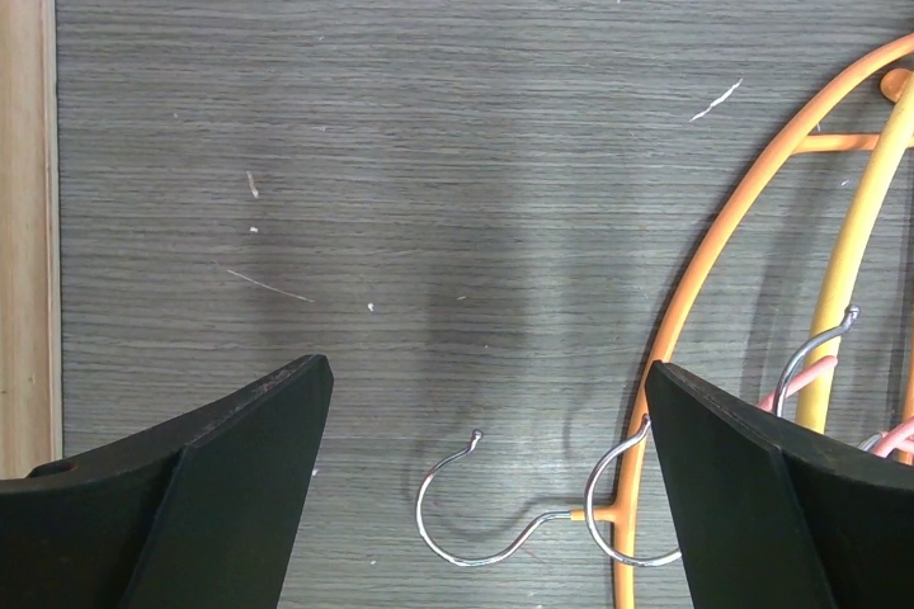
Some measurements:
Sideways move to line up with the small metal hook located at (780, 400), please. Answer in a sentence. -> The side offset from the fingertips to the small metal hook located at (780, 400) works out to 8.8 cm to the right.
